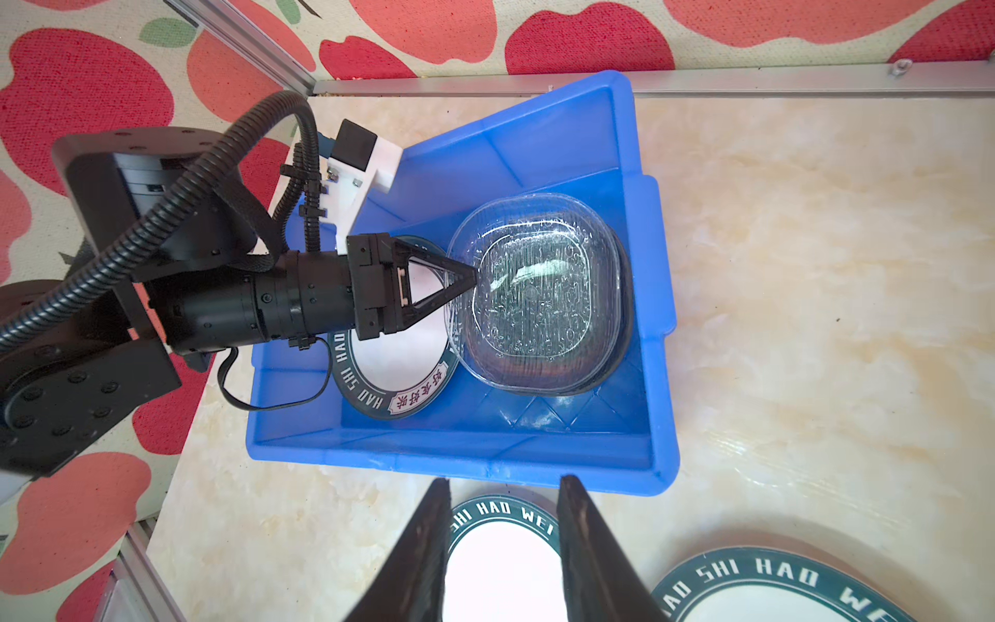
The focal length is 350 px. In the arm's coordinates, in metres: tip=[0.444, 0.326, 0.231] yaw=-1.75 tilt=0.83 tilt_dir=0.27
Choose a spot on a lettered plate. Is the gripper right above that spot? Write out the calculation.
Lettered plate: at (397, 371)
Going straight down, the gripper lands at: (612, 430)
Error right in the picture ≈ -0.212 m
Error up in the picture ≈ 0.049 m
Picture right, in the arm's axes = (cos(yaw), sin(yaw)) = (cos(-1.75), sin(-1.75)) = (-0.178, -0.984)
Picture up, in the arm's axes = (-sin(yaw), cos(yaw)) = (0.984, -0.178)
Move = error right * picture right + error up * picture up = -0.212 * (-0.178, -0.984) + 0.049 * (0.984, -0.178) = (0.086, 0.200) m
New position = tip + move = (0.444, 0.326) + (0.086, 0.200) = (0.530, 0.526) m
Length of the move = sqrt(0.086^2 + 0.200^2) = 0.218 m
Lined up (within 0.02 m)? 0.218 >= 0.02, so no
